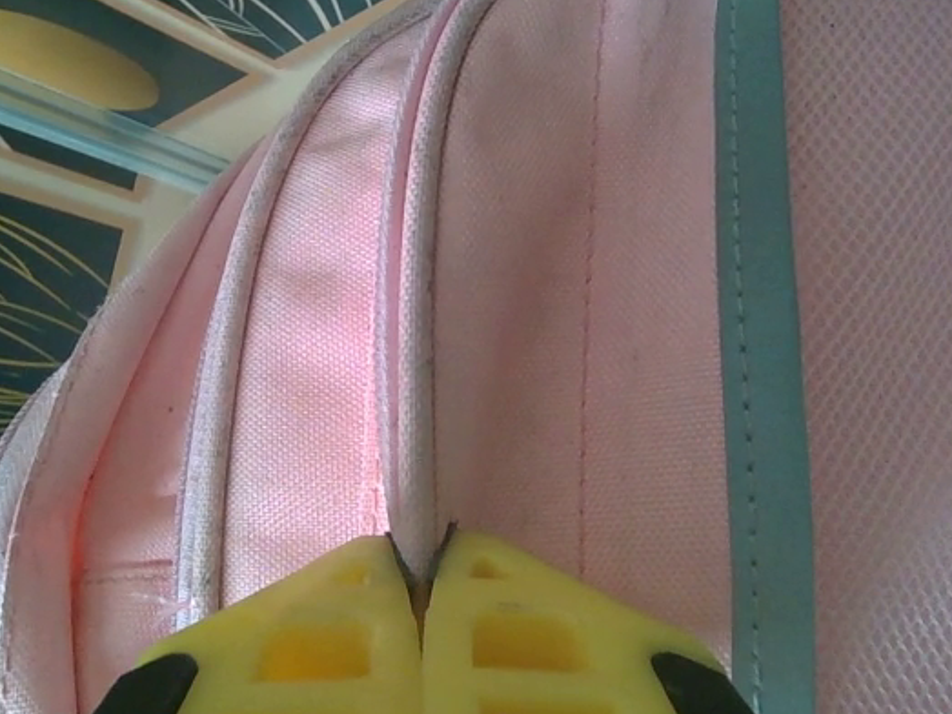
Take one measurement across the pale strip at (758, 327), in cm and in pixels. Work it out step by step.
Actual span ≈ 1.2 cm
Opposite edges: (721, 329), (798, 326)
Apparent span = √((798 − 721)² + (329 − 326)²) = 77 px
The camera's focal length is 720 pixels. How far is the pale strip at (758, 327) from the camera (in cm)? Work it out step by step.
Distance = focal length × actual span ÷ apparent span = 720 × 1.2 ÷ 77 = 11.2 cm
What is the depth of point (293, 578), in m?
0.078
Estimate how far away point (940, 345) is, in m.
0.110
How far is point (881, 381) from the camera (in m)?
0.112
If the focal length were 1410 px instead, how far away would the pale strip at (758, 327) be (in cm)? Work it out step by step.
Distance = focal length × actual span ÷ apparent span = 1410 × 1.2 ÷ 77 = 22.0 cm
